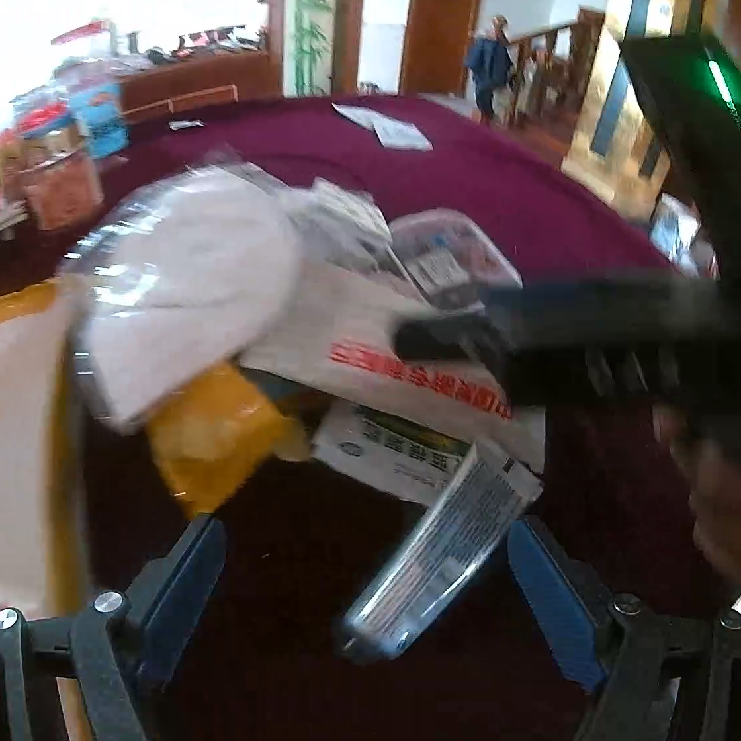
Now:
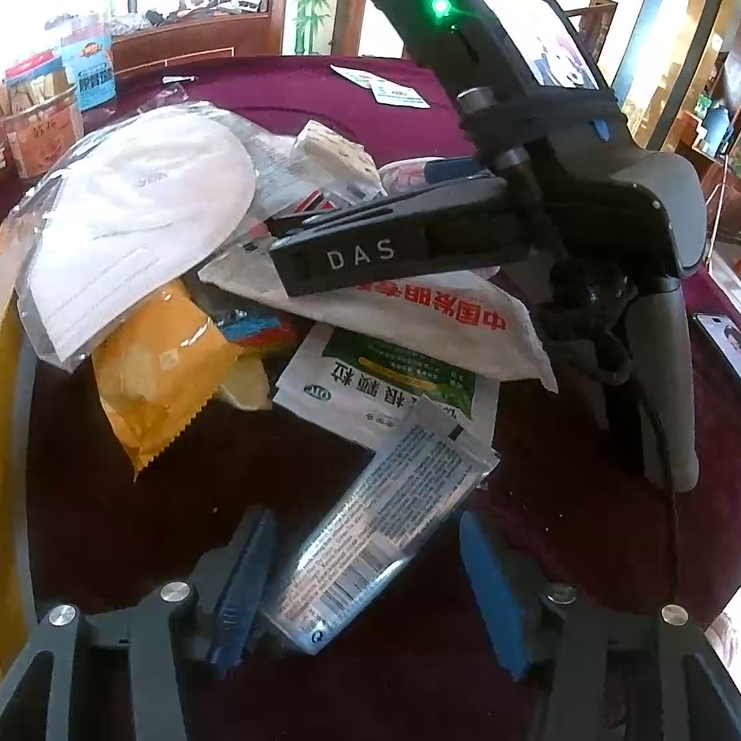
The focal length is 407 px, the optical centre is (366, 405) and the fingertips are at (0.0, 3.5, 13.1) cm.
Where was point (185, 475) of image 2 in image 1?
[239, 523]
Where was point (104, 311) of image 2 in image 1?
[167, 379]
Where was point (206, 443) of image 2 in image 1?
[255, 494]
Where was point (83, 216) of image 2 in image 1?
[138, 285]
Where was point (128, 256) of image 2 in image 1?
[188, 327]
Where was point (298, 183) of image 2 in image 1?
[315, 242]
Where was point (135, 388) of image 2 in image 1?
[197, 452]
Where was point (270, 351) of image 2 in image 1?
[306, 407]
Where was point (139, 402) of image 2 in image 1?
[199, 463]
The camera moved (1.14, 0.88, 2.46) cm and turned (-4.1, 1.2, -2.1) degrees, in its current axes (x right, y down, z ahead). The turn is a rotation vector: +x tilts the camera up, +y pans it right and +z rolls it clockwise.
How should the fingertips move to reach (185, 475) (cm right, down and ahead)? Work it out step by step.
In image 1: (239, 523)
Lens distortion: too large to triangulate
Depth ≈ 13.5 cm
Right of the camera ≈ -6.5 cm
Down from the camera ≈ 2.5 cm
From the fingertips = (right, down, depth) - fingertips = (-6.5, 2.5, 13.5) - (0.0, 3.5, 13.1) = (-6.5, -1.0, 0.4) cm
Between the fingers? no
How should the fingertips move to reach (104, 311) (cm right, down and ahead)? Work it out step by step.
In image 1: (167, 379)
Lens distortion: too large to triangulate
Depth ≈ 11.6 cm
Right of the camera ≈ -9.0 cm
Down from the camera ≈ -3.2 cm
From the fingertips = (right, down, depth) - fingertips = (-9.0, -3.2, 11.6) - (0.0, 3.5, 13.1) = (-9.0, -6.7, -1.5) cm
Between the fingers? no
